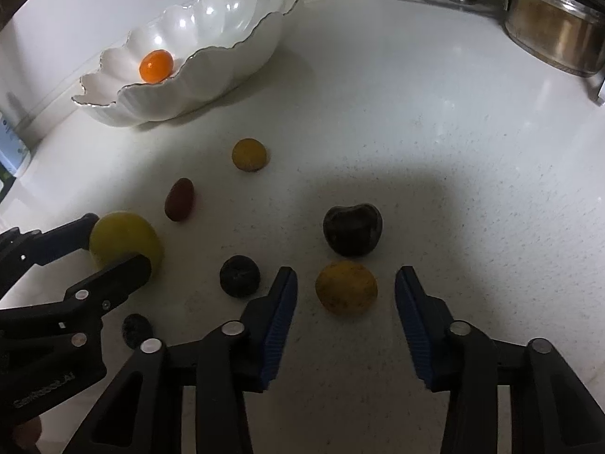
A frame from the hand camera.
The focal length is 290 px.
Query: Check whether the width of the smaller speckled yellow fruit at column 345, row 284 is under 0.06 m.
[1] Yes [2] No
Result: 1
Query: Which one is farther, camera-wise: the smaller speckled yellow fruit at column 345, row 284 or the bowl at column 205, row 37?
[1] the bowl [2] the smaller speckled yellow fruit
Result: 1
